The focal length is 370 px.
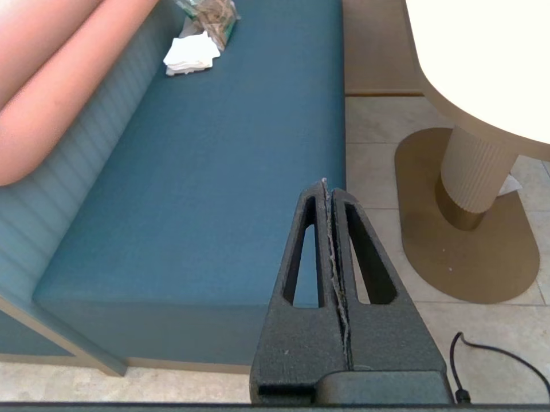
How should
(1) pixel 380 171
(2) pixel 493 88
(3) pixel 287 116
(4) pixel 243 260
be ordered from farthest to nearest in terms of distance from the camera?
(1) pixel 380 171 > (3) pixel 287 116 > (4) pixel 243 260 > (2) pixel 493 88

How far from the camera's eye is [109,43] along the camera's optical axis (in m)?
0.777

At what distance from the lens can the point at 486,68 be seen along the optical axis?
1.334 feet

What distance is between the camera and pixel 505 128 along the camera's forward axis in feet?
1.122

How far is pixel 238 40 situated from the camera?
3.560 feet

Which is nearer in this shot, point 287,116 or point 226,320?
point 226,320

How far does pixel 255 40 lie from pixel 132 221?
0.664 metres

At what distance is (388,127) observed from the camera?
1.422 m

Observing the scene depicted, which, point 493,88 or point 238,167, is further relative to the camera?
point 238,167

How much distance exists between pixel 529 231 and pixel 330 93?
0.727 metres

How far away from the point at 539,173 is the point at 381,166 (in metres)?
0.520

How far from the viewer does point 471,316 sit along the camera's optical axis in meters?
0.921

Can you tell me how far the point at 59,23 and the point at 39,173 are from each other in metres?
0.262

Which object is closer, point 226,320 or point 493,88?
point 493,88

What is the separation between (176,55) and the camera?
102.9cm

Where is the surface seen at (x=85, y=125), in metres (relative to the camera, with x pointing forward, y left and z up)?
(0.767, 0.381, 0.162)

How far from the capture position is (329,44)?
102.2cm

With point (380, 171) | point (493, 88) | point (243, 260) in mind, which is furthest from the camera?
point (380, 171)

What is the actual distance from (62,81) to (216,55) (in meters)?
0.482

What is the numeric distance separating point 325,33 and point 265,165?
0.545 m

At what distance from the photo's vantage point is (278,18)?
1.156 metres

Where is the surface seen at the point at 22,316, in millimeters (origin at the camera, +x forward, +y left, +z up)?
(657, 436, -192)

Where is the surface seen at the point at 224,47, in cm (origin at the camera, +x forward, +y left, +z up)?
(108.0, 14.4, 45.5)
